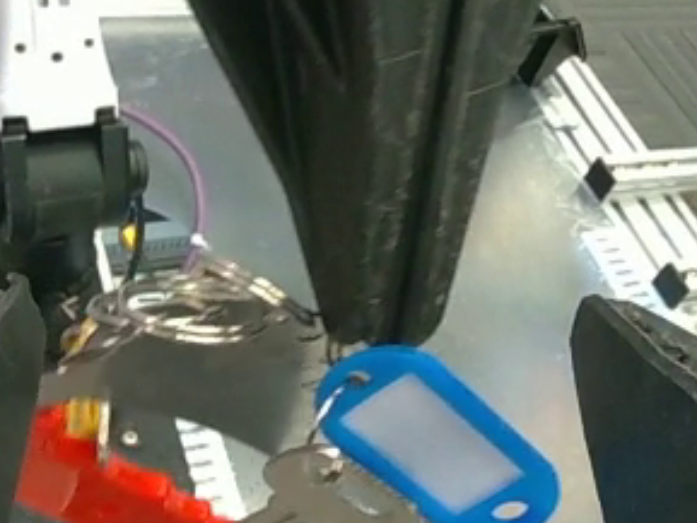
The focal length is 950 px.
<question>Between the blue key at (432, 442) and the surface at (476, 42), what's the distance? Reply in plain English.</question>
<answer>The straight-line distance between the blue key at (432, 442) and the surface at (476, 42) is 0.061m.</answer>
<question>What's the camera's distance to the surface at (338, 319)? Reply in plain English.</question>
<answer>The surface at (338, 319) is at a depth of 0.145m.</answer>
<question>How far does the camera sit from the surface at (476, 42)? Reply in plain English.</question>
<answer>The distance from the camera to the surface at (476, 42) is 0.130m.</answer>
<question>Checking: how far is the blue key at (432, 442) from my camera right now? Reply in plain English.</question>
<answer>The blue key at (432, 442) is at a depth of 0.147m.</answer>
<question>Is the separation between the surface at (563, 268) and the camera under 1m?</question>
<answer>yes</answer>
